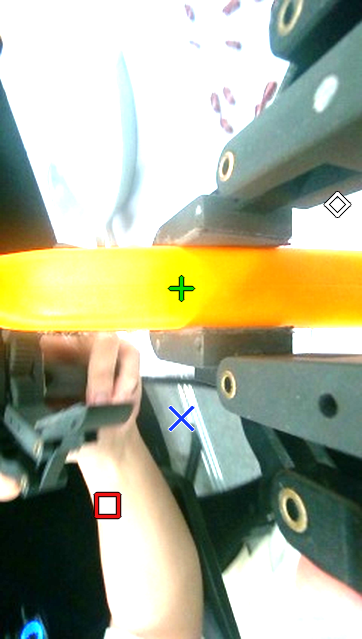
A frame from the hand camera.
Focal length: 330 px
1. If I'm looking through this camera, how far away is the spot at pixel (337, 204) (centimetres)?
21.2
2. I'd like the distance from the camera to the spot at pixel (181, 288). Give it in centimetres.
8.1
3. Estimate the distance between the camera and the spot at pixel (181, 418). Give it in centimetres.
147.0
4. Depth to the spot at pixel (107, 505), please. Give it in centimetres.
31.9
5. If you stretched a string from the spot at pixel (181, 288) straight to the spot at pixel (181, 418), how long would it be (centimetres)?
145.8
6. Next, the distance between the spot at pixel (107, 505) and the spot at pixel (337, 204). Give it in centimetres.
32.8
